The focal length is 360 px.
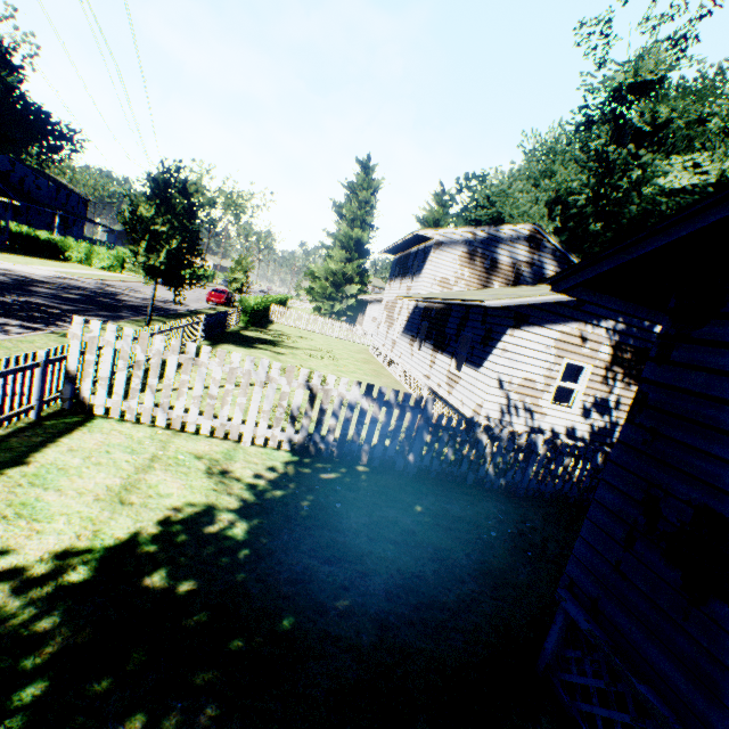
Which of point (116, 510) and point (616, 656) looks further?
point (116, 510)

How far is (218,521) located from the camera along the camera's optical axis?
531 centimetres

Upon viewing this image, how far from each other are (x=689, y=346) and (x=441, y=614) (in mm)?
4169

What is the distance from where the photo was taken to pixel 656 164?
72.5 ft

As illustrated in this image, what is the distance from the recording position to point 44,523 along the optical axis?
445 centimetres

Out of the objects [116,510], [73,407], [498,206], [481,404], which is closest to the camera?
[116,510]

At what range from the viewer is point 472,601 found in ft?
16.6

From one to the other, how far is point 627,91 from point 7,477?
43.0 m

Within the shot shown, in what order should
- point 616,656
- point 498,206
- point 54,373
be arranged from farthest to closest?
1. point 498,206
2. point 54,373
3. point 616,656

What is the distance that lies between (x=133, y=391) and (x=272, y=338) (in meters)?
16.6

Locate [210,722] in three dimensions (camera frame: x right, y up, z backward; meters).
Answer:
(-1.25, -2.90, -2.95)

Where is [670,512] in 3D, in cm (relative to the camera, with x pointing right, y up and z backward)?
(274, -132, -326)

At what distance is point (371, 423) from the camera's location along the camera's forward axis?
816cm

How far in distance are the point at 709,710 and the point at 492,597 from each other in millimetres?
2779

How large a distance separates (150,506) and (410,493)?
480cm

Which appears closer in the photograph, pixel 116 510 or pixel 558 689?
pixel 558 689

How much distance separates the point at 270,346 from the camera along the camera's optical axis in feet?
67.6

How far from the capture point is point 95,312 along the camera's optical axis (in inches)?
676

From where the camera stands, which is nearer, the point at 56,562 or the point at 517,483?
the point at 56,562

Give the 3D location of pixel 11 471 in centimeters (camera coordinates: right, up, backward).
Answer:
(-502, -152, -520)

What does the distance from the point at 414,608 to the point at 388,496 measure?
2754mm

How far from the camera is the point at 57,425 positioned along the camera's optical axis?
669 cm

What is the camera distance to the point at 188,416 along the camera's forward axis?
7605mm
